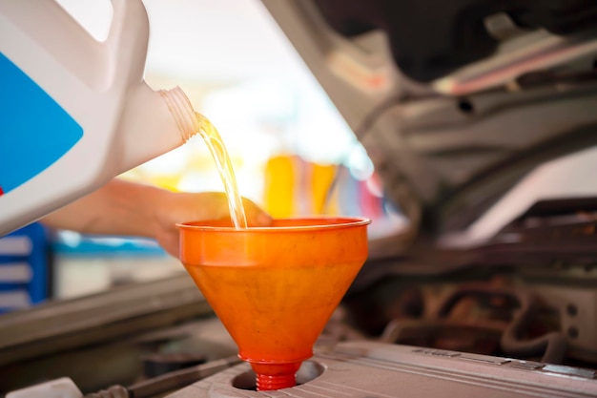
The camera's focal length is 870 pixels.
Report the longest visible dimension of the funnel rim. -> 146 mm
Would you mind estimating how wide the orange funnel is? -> 113 mm
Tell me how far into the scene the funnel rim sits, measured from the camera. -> 605 mm
